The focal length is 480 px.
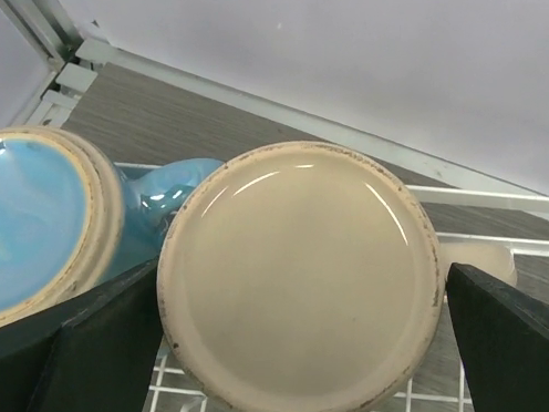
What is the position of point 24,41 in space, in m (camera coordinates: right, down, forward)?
(-0.202, -0.134, 0.409)

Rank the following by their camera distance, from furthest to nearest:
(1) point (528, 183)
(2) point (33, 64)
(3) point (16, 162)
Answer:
(2) point (33, 64)
(1) point (528, 183)
(3) point (16, 162)

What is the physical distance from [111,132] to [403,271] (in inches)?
11.94

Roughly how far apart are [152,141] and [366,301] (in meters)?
0.280

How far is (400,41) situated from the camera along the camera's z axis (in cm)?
26.6

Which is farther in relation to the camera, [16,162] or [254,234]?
[16,162]

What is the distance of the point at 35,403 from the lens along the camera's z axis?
82 millimetres

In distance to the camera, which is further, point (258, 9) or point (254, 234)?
point (258, 9)

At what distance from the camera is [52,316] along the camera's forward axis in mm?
102

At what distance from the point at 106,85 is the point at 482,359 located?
35.6cm

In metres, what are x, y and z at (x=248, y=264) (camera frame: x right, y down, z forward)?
(-0.006, 0.015, 0.124)

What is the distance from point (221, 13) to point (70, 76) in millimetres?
169

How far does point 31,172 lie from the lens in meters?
0.175

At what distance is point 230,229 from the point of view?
0.126 meters

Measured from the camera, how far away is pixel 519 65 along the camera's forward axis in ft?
0.794

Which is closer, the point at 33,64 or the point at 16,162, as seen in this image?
the point at 16,162

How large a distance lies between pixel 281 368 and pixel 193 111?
0.939ft

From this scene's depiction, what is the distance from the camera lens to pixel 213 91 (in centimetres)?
38.6

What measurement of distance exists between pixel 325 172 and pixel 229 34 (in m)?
0.237

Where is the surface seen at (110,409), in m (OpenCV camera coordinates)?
(-0.037, 0.046, 0.109)

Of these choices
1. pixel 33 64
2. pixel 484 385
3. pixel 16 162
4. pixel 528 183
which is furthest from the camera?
pixel 33 64

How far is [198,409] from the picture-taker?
0.273 m

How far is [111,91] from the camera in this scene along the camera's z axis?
387 millimetres
